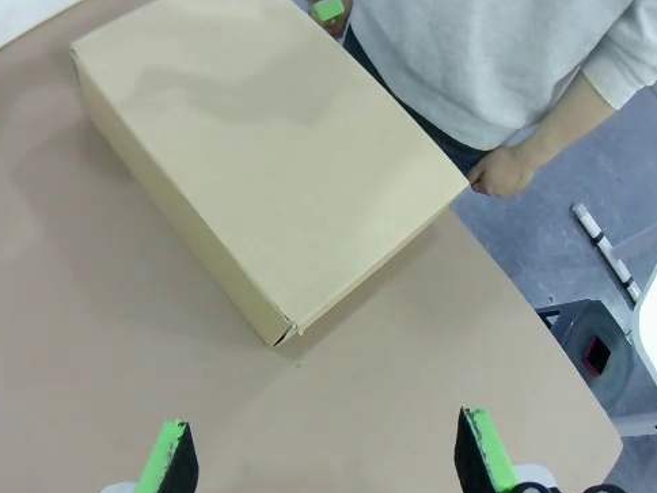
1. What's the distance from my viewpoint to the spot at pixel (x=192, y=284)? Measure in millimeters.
Roughly 467 millimeters
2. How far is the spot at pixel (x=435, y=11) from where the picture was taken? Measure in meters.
Roughly 0.59 meters
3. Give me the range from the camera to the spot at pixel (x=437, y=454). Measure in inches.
Roughly 18 inches
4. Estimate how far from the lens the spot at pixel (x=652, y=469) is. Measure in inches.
Roughly 59 inches
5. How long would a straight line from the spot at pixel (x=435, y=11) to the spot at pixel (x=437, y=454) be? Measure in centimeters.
Roughly 53 centimeters
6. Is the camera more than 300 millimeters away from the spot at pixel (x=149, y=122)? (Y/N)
Y
